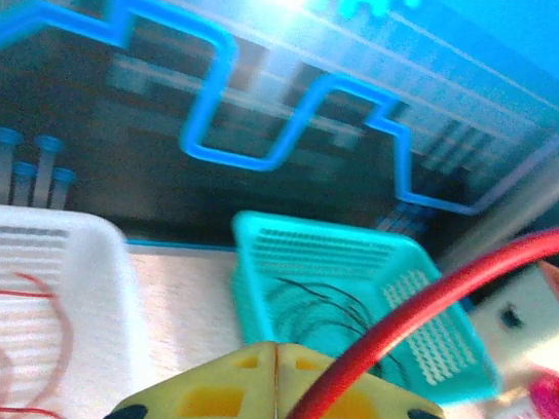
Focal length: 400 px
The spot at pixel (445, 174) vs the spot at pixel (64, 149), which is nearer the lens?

The spot at pixel (64, 149).

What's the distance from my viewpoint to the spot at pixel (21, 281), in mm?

383 mm.

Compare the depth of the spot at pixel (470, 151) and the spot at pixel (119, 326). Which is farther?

The spot at pixel (470, 151).

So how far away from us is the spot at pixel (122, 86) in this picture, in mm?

379 mm.

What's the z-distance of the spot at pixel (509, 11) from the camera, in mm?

458 mm.

